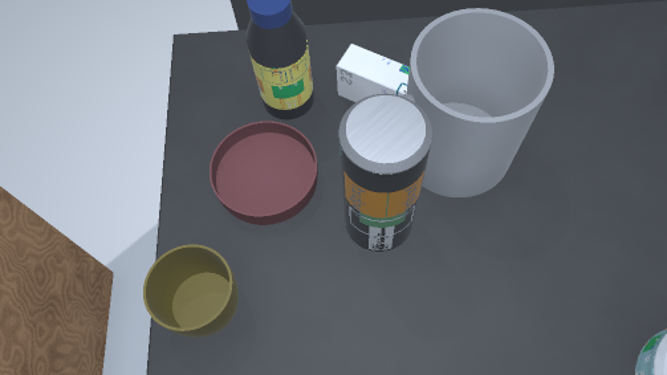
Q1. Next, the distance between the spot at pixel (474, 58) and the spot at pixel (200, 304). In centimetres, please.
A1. 27.5 centimetres

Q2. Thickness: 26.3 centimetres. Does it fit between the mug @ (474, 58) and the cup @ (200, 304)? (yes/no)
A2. no

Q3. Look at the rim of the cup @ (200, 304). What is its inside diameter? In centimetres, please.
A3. 5.7 centimetres

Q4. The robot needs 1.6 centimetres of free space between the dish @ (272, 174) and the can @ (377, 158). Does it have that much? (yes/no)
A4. yes

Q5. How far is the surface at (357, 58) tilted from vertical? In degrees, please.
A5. 90 deg

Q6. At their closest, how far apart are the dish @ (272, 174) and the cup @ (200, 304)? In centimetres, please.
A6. 4.0 centimetres

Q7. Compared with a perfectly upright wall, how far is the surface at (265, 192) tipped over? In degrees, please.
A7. 90 deg

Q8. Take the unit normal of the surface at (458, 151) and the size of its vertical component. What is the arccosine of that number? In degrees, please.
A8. 90 deg

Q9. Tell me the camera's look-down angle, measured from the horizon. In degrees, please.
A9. 63 deg

